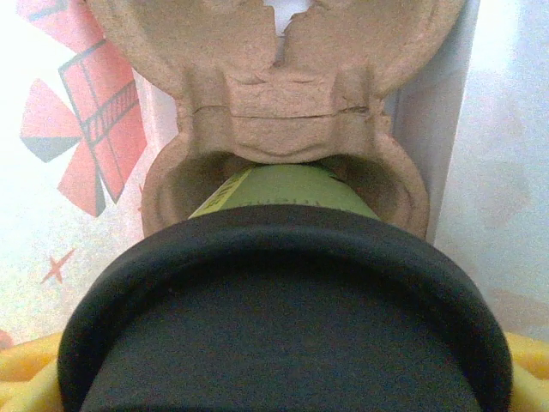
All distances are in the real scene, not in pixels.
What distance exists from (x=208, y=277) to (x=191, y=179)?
7.9 centimetres

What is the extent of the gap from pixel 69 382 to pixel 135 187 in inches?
4.99

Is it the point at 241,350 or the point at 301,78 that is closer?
the point at 241,350

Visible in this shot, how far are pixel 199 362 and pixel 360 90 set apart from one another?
0.100m

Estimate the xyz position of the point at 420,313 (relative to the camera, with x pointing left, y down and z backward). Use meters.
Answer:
(-0.026, 0.019, -0.061)

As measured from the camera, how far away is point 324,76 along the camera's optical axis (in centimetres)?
11.3

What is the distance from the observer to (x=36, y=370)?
0.220 feet

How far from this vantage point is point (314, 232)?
5.6 centimetres

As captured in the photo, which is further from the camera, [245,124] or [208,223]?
[245,124]

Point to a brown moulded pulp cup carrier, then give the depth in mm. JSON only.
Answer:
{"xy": [274, 103], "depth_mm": 113}

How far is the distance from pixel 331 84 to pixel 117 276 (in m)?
0.090

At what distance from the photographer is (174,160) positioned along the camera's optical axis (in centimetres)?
12.2

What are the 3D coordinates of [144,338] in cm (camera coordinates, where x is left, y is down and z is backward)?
(2.2, 2.1, -5.5)

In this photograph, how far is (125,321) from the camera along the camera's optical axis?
63mm

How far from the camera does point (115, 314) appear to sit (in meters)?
0.064

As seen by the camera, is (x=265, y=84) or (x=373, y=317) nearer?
(x=373, y=317)

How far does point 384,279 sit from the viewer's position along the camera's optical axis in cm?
6.1

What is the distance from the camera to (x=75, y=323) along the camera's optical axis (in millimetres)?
62
